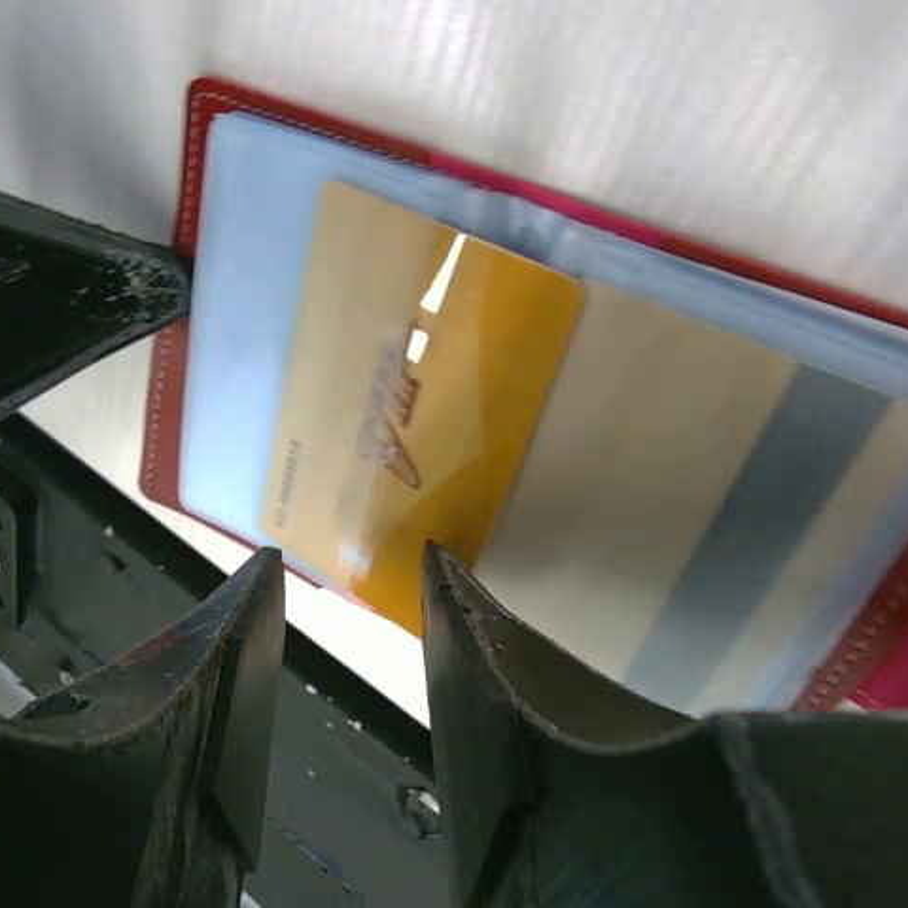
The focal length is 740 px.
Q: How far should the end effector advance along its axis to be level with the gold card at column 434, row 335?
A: 28 mm.
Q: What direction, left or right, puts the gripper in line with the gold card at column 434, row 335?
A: Right.
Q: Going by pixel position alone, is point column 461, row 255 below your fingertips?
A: No.
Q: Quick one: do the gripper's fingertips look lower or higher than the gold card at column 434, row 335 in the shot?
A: Lower.
